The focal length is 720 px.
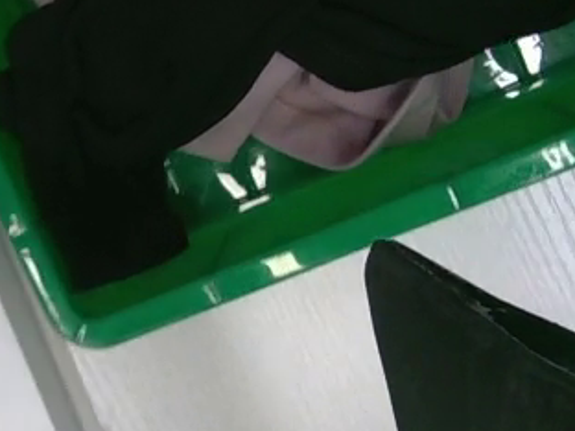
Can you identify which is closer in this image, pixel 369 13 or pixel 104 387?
pixel 369 13

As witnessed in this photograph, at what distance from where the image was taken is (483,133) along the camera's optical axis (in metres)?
0.254

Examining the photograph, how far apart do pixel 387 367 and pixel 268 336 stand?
0.175m

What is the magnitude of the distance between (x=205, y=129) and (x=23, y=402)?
15.0cm

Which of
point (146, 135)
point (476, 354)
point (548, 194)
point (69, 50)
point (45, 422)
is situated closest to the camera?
point (476, 354)

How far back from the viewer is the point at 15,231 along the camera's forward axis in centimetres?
24.6

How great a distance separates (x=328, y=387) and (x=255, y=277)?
0.095 m

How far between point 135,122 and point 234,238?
2.24 inches

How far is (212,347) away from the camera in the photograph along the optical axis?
0.319 m

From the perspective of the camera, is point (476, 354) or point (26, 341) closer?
point (476, 354)

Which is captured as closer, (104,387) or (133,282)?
(133,282)

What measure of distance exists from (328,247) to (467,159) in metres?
0.052

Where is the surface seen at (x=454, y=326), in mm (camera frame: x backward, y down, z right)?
(-113, 16, 24)

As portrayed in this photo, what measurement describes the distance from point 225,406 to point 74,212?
11.7cm

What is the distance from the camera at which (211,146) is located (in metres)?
0.281

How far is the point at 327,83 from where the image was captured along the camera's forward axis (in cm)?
26.8

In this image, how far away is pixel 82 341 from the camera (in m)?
0.254

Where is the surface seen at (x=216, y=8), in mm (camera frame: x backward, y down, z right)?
(-230, -67, -23)

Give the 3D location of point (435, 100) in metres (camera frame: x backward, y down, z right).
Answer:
(-0.268, -0.042, 0.052)

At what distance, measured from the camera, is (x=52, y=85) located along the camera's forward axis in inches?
9.52

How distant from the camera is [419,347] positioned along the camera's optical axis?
128 millimetres

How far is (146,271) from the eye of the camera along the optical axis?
273 millimetres

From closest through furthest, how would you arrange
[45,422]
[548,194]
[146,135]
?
[146,135] < [548,194] < [45,422]
